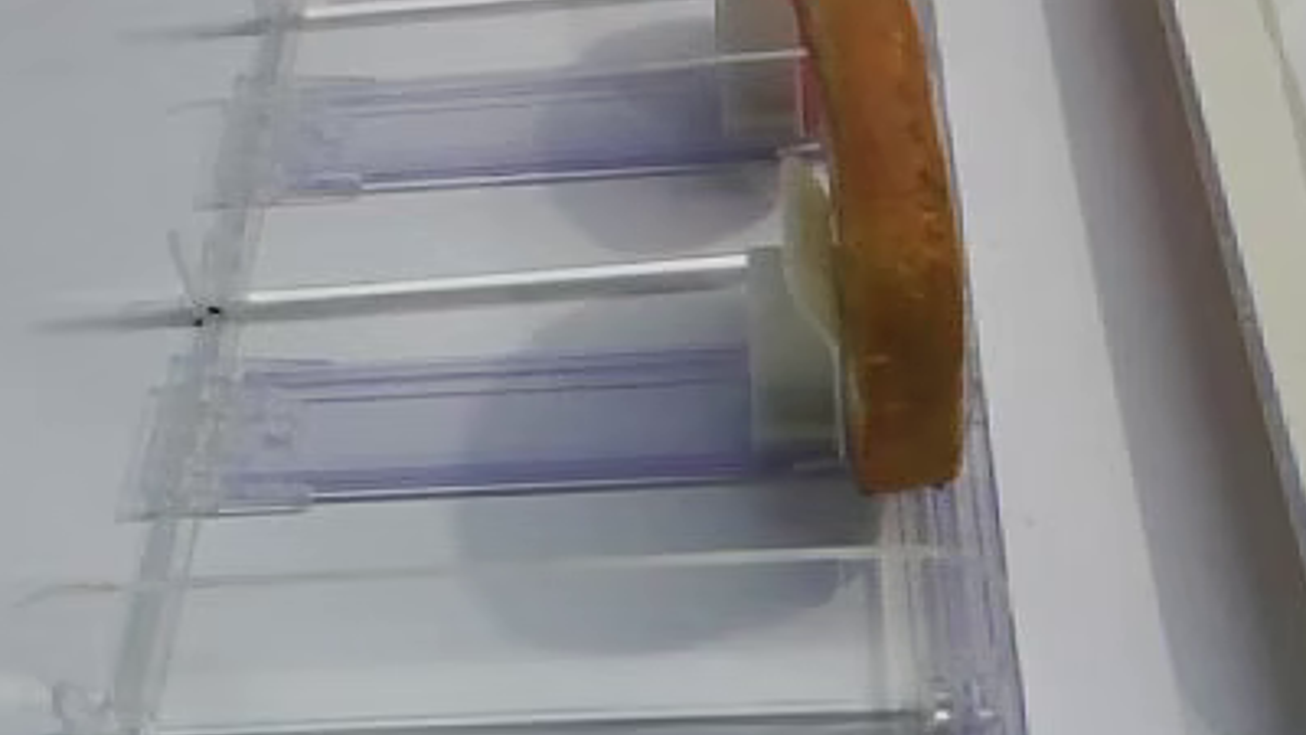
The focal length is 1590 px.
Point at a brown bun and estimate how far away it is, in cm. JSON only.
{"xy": [892, 217], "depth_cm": 26.1}
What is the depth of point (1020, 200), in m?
0.385
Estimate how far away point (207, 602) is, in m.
0.341
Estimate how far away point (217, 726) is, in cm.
32.3
